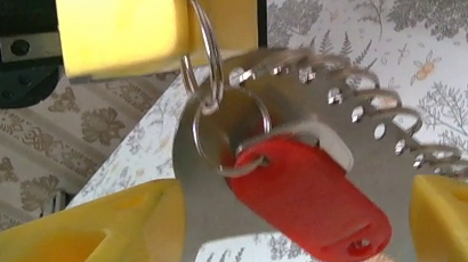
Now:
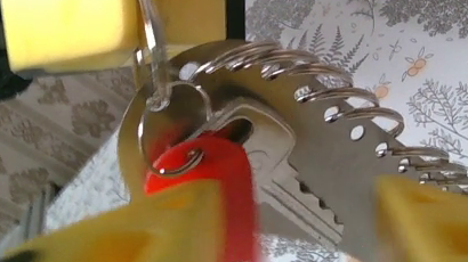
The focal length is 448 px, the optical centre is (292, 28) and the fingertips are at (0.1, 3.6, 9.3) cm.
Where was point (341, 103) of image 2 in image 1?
[366, 104]
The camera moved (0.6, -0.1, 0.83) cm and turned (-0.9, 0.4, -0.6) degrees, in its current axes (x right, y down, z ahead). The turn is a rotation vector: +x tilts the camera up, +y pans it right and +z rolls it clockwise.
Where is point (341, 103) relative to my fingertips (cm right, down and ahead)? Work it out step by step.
Match in image 1: (366, 104)
Lens distortion: small
Without the rotation = (366, 104) rotated by (0.9, -0.4, 0.6) degrees = (362, 97)
Shift in x = 362 - 341 = 21 px
Pixels from centre = 362 - 292 = 70 px
Depth = (focal length · move right - pixels from centre · move ahead) / shift = (448 · 0.6 - 70 · 0.83) / 21 = (268.8 - 58.1) / 21 = 210.7 / 21 = 10.0 cm
Right of the camera = (x - centre x) · depth / focal length = (341 - 292) · 10.0 / 448 = 1.1 cm
Down from the camera = (y - centre y) · depth / focal length = (103 - 28) · 10.0 / 448 = 1.7 cm
Offset = (right, down, depth) - fingertips = (1.1, 1.7, 10.0) - (0.1, 3.6, 9.3) = (1.0, -1.9, 0.7) cm
Between the fingers? maybe
